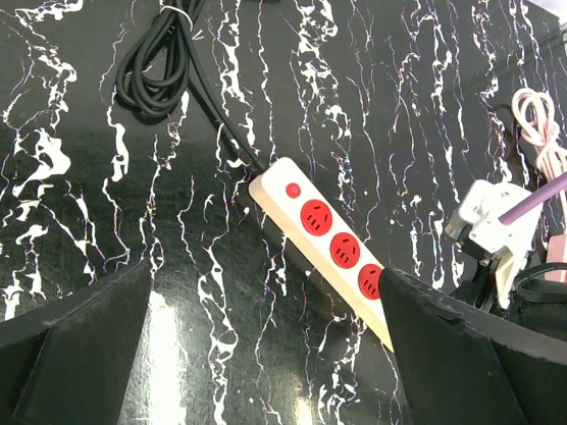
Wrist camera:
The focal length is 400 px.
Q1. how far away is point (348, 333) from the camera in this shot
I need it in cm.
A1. About 41.6 centimetres

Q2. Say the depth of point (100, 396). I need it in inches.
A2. About 4.0 inches

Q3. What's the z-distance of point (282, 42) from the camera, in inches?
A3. About 18.0 inches

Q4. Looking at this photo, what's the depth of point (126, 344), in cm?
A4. About 12.3 centimetres

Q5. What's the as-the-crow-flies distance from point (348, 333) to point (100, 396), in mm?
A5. About 343 millimetres

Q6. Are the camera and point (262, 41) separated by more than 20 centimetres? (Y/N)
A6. Y

